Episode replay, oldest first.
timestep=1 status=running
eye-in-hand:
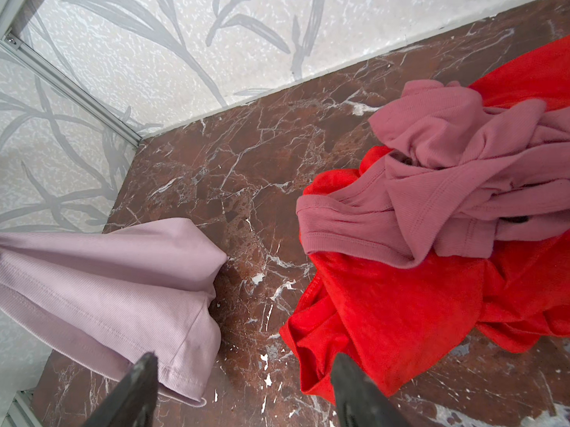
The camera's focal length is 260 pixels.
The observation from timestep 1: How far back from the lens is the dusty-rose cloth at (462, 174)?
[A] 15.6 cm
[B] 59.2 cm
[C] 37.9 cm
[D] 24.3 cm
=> D
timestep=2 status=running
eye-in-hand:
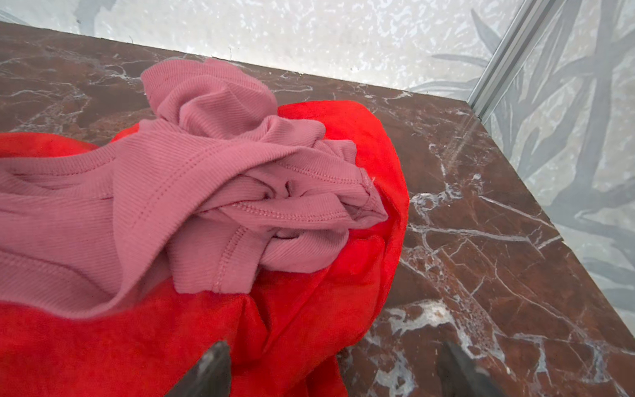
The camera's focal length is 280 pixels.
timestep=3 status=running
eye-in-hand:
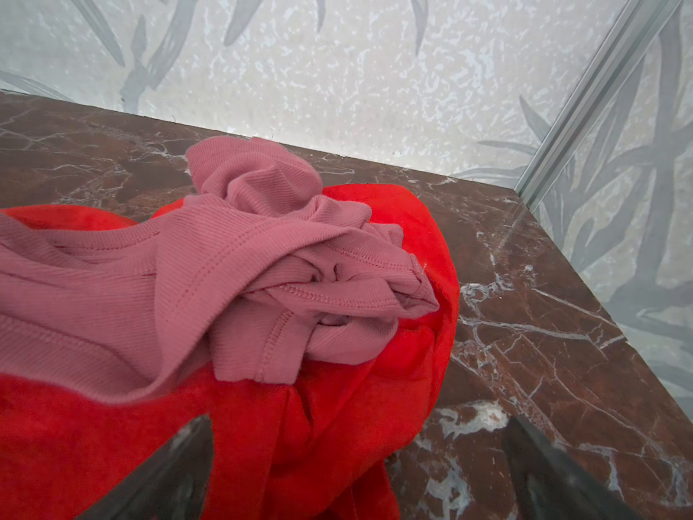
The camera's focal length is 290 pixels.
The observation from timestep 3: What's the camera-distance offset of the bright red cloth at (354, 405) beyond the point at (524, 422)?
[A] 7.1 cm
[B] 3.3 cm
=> A
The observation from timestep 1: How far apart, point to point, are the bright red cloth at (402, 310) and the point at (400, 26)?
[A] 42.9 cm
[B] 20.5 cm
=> A
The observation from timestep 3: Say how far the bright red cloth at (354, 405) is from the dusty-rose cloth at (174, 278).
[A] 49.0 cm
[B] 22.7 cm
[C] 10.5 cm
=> C
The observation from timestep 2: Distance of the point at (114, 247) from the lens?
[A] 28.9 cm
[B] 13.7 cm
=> B
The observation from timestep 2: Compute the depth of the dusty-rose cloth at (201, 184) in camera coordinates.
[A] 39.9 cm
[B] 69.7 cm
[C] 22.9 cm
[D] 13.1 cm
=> D
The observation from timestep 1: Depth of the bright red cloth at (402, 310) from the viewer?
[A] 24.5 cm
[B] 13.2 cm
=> A
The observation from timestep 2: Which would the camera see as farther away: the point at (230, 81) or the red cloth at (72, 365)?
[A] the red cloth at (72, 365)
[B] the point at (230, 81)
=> B
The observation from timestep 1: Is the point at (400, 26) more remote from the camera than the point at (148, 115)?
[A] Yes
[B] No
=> B
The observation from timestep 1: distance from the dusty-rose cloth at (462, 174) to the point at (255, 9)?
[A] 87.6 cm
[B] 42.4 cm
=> B
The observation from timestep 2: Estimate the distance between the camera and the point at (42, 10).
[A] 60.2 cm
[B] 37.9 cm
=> B
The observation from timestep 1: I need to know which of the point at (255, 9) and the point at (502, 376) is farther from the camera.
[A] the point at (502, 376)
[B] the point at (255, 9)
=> B
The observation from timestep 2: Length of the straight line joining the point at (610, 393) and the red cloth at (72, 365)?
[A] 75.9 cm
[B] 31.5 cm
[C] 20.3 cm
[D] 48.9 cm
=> B
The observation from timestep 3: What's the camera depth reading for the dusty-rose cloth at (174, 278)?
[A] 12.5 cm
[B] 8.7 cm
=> A
